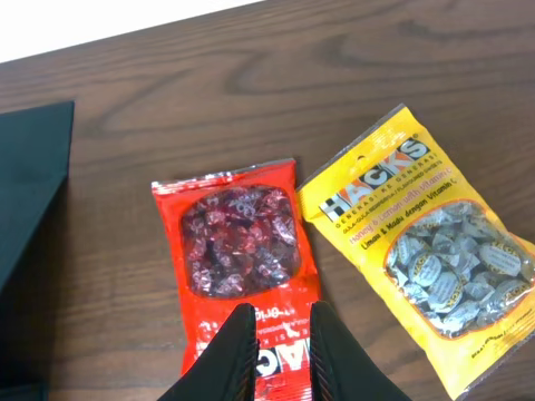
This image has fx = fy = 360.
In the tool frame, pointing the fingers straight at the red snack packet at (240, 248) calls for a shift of 1.1 inches to the left and 2.5 inches down.
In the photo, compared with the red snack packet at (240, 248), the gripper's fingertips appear lower.
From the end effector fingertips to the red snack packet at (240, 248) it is 6.2 inches.
